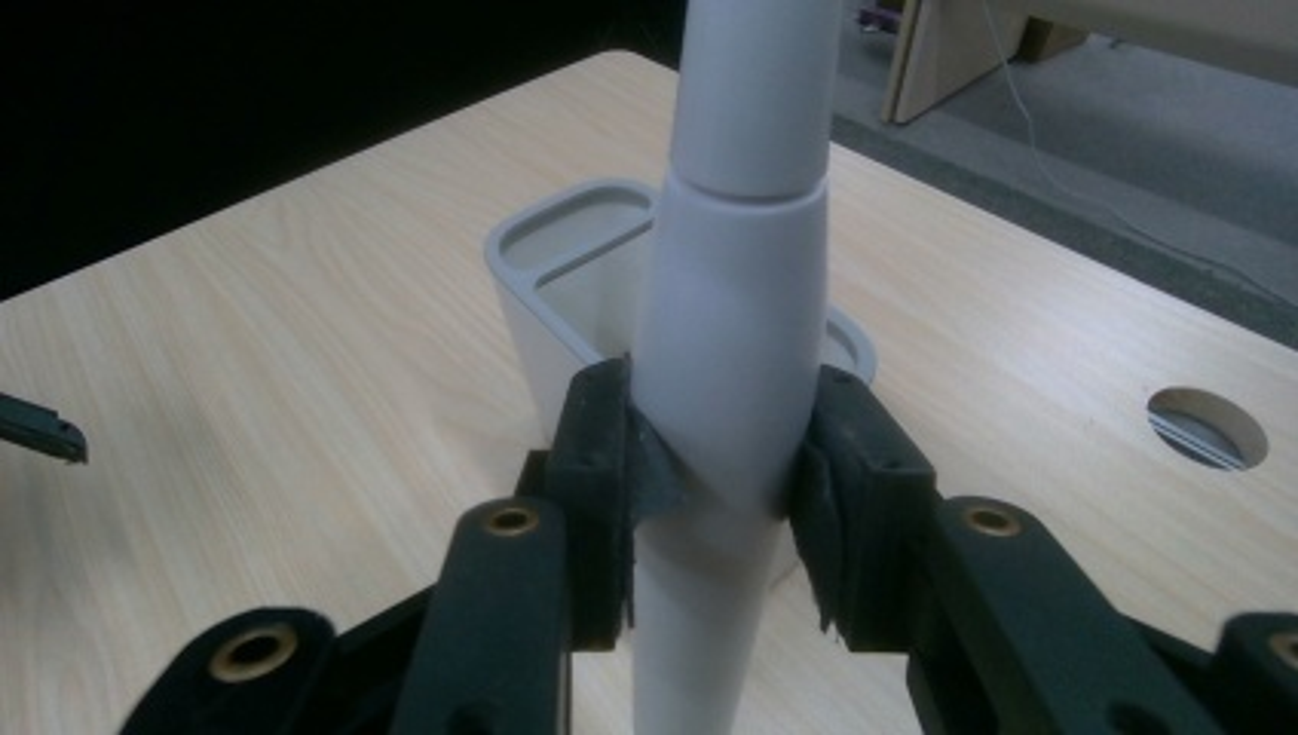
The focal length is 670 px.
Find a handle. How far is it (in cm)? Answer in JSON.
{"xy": [736, 307], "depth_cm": 7.7}
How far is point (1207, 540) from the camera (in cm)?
28.3
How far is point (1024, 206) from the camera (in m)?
1.517
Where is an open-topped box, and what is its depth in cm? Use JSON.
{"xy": [564, 252], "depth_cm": 25.2}
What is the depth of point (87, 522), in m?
0.318
